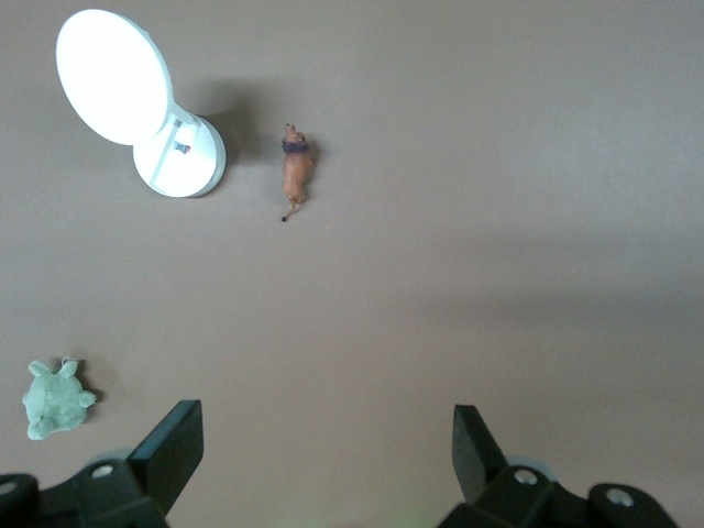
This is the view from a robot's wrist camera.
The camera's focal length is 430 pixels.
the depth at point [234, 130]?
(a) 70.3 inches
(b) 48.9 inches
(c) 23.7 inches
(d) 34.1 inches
(c)
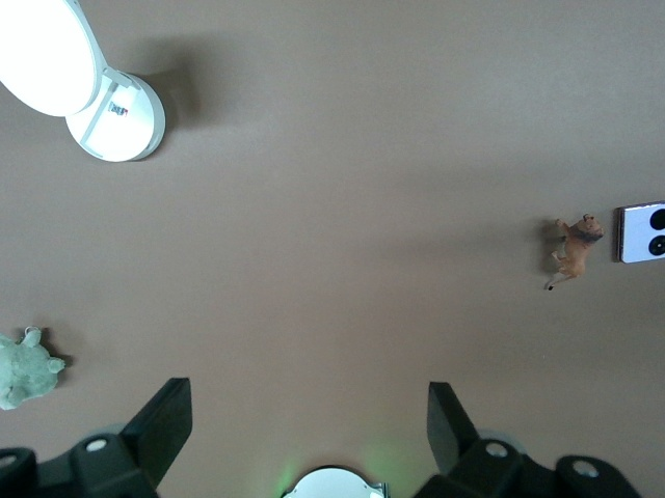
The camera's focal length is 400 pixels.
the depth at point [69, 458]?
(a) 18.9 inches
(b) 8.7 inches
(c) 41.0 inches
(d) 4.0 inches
(d)
